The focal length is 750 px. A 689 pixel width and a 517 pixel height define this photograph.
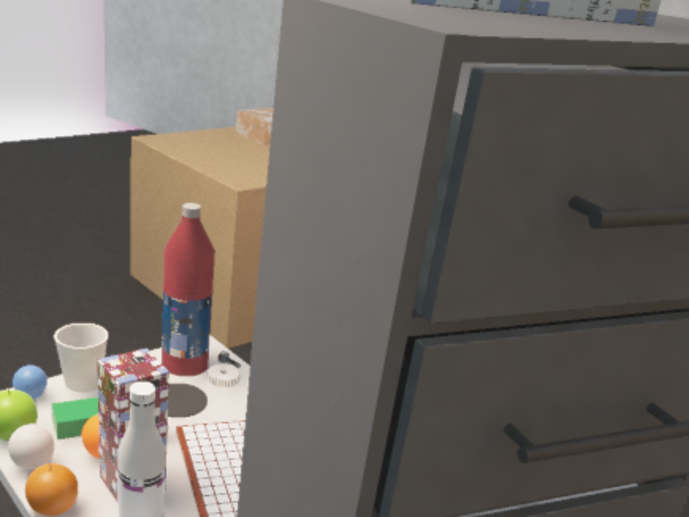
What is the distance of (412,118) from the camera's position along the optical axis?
0.453 meters

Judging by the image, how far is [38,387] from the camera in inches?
46.56

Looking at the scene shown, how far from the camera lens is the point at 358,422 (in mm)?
531

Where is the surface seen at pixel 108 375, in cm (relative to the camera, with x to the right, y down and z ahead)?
(-30.9, 15.2, 95.0)

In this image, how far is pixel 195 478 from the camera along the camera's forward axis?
106.2 cm

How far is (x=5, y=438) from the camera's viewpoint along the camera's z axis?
1.070m

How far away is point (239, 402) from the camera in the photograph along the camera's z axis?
4.229ft

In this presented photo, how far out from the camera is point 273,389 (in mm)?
685

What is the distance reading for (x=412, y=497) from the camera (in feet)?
1.778

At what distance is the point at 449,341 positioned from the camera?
1.640 ft
